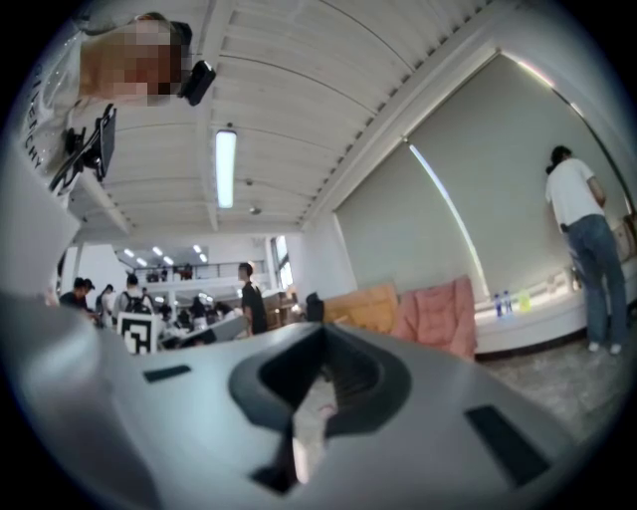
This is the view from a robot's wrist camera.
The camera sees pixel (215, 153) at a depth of 1.1 m.
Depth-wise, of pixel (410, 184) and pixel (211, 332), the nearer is pixel (211, 332).
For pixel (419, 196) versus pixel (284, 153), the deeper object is pixel (284, 153).
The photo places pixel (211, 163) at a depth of 1.5 m.
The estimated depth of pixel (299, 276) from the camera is 3.8 m.
